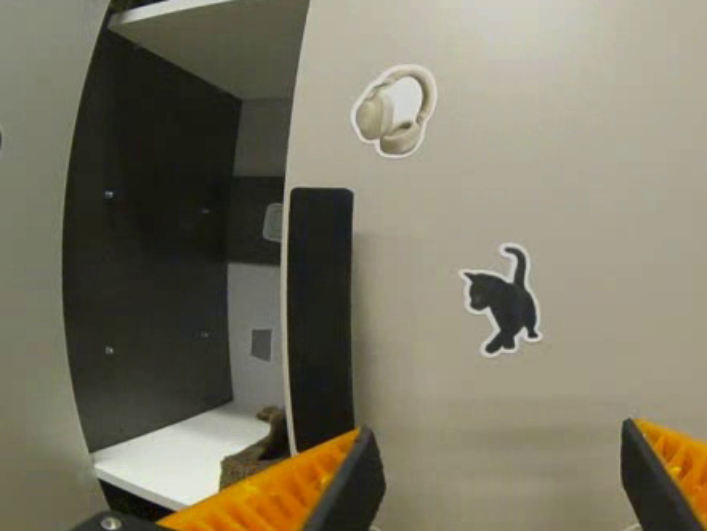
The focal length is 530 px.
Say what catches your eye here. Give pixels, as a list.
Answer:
- shoe (258, 448)

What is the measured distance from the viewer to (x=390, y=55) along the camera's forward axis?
28.6cm

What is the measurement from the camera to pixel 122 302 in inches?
20.16

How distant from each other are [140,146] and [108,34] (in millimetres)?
140

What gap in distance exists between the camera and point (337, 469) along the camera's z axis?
14.3 centimetres

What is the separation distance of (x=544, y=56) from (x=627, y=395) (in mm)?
223

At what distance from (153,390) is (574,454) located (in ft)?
1.53

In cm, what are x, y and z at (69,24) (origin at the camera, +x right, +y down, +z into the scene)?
(-28.7, -22.8, 38.1)

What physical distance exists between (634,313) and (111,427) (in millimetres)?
507

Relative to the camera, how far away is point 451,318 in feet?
0.89

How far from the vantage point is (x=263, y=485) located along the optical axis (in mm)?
130

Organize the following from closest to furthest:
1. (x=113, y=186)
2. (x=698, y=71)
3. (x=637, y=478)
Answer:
(x=637, y=478) → (x=698, y=71) → (x=113, y=186)

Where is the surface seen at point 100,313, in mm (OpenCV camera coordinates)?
(-263, 64, 482)

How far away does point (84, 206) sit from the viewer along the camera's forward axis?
17.91 inches

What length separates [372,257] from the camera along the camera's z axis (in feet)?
0.94

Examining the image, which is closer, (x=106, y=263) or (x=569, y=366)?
(x=569, y=366)

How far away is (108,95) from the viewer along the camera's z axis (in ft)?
1.51

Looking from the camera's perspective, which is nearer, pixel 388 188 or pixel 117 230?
pixel 388 188
